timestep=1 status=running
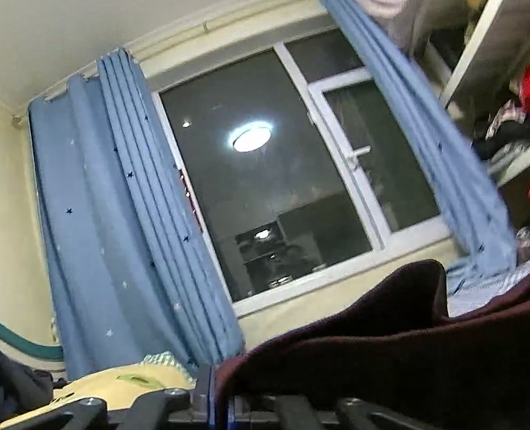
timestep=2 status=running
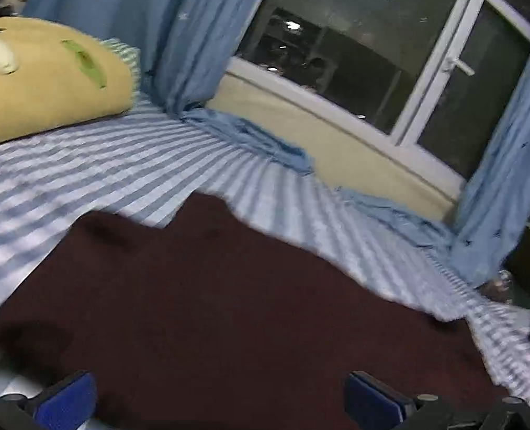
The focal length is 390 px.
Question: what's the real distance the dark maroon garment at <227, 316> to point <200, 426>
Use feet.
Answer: 0.4 feet

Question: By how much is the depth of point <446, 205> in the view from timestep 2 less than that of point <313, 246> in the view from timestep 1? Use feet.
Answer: 1.1 feet

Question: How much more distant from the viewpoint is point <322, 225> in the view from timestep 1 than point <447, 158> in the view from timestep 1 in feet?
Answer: 1.2 feet

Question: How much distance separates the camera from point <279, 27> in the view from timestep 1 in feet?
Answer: 7.1 feet

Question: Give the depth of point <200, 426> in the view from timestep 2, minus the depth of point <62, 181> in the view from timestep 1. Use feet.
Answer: -5.8 feet

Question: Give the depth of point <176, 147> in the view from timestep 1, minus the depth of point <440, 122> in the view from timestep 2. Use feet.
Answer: 1.9 feet

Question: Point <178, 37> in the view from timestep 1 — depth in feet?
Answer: 7.1 feet

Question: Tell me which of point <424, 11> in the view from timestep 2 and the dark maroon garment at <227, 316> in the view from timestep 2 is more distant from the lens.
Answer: point <424, 11> in the view from timestep 2

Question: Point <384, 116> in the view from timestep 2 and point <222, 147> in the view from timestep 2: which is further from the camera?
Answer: point <384, 116> in the view from timestep 2

